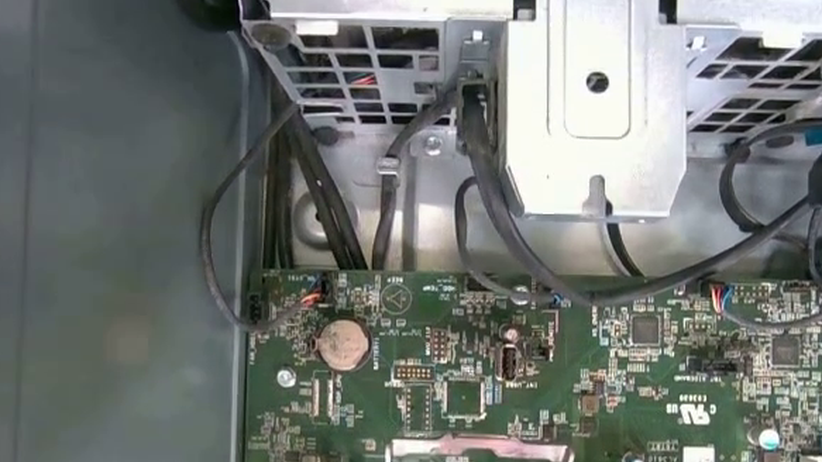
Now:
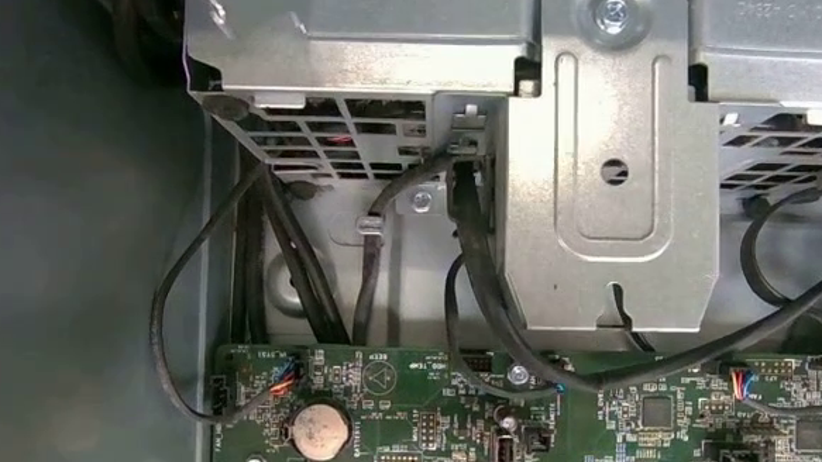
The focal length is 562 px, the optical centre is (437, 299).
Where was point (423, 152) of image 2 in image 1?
[436, 90]
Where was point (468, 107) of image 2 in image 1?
[475, 34]
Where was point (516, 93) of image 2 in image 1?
[515, 18]
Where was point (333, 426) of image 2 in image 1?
[355, 338]
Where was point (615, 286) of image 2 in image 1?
[598, 177]
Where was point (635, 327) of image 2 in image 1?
[615, 211]
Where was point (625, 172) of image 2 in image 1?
[606, 83]
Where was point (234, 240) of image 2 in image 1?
[265, 180]
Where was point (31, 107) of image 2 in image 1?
[120, 23]
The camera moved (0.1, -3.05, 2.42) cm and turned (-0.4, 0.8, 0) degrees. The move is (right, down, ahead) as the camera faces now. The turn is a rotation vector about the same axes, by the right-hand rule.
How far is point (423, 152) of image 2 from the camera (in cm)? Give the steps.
Same point in image 1: (436, 90)
Lens distortion: small
Corrected for the turn = (436, 90) rotated by (0.4, -0.8, 0) degrees = (428, 85)
Parallax in y = 85 - 152 = -67 px
Pixels from centre = 85 - 299 = -214 px
Depth = (focal length × move down - pixels from centre × move ahead) / parallax = (562 × (-3.05) - (-214) × 2.42) / (-67) = (-1714.1 - (-517.88)) / (-67) = -1196.22 / (-67) = 17.9 cm
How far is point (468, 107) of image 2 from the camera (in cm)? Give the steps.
Same point in image 1: (475, 34)
Lens distortion: small
Corrected for the turn = (475, 34) rotated by (0.4, -0.8, 0) degrees = (467, 29)
Parallax in y = 29 - 107 = -78 px
Pixels from centre = 29 - 299 = -270 px
Depth = (focal length × move down - pixels from centre × move ahead) / parallax = (562 × (-3.05) - (-270) × 2.42) / (-78) = (-1714.1 - (-653.4)) / (-78) = -1060.7 / (-78) = 13.6 cm
